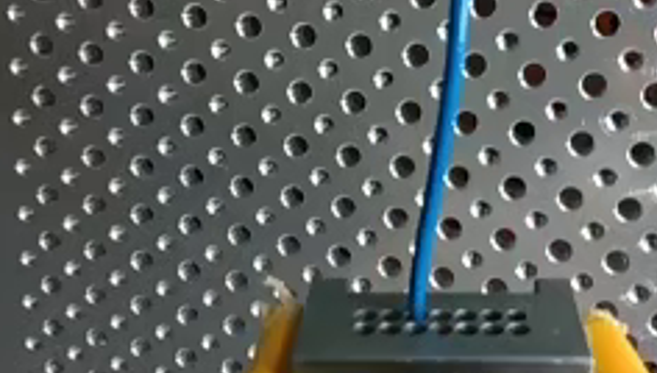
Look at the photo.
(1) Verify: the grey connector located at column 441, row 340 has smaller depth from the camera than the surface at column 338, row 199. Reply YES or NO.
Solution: YES
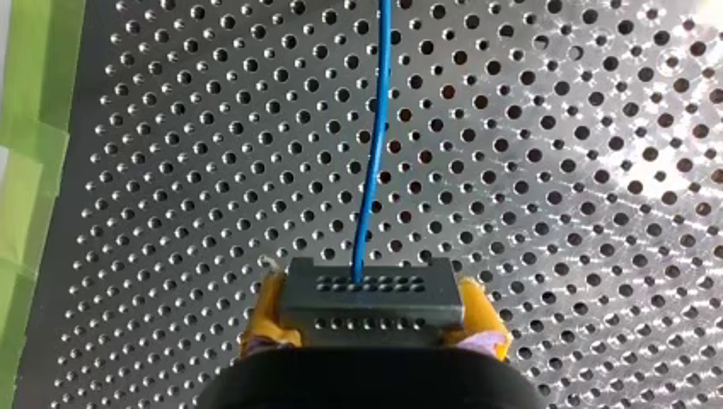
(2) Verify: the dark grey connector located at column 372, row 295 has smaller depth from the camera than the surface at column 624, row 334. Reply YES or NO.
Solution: YES
